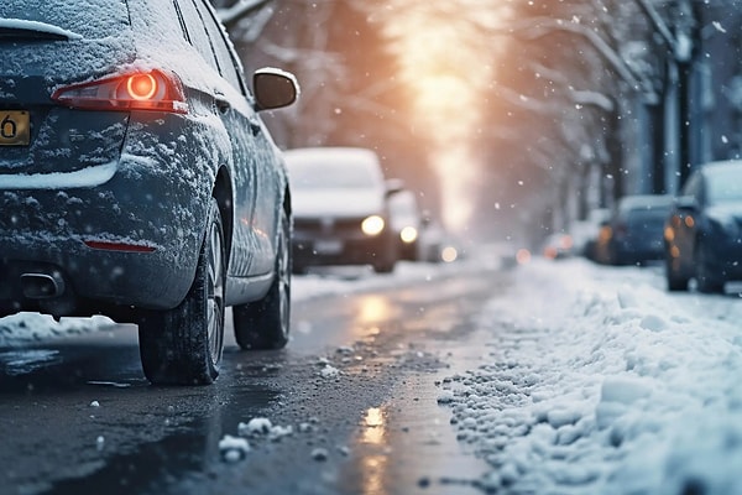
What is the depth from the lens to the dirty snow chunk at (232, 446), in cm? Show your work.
Edge pixels: (218, 448), (250, 448)
Actual span across the line of sight ≈ 10.2 cm
Span in the image = 250 − 218 = 32 px
Focal length ≈ 1400 px
Distance from the camera = focal length × actual span / span in the image = 1400 × 10.2 / 32 = 446.2 cm
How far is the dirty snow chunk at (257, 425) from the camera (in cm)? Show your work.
Edge pixels: (237, 428), (273, 424)
Actual span across the line of sight ≈ 12.4 cm
Span in the image = √((273 − 237)² + (428 − 424)²) = 36 px
Distance from the camera = focal length × actual span / span in the image = 1400 × 12.4 / 36 = 482.2 cm
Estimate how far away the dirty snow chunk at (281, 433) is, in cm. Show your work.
Edge pixels: (267, 435), (292, 428)
Actual span across the line of sight ≈ 8.9 cm
Span in the image = √((292 − 267)² + (435 − 428)²) = 26 px
Distance from the camera = focal length × actual span / span in the image = 1400 × 8.9 / 26 = 479.2 cm
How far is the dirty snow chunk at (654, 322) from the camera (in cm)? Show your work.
Edge pixels: (641, 320), (666, 327)
Actual span across the line of sight ≈ 13.2 cm
Span in the image = √((666 − 641)² + (327 − 320)²) = 26 px
Distance from the camera = focal length × actual span / span in the image = 1400 × 13.2 / 26 = 710.8 cm
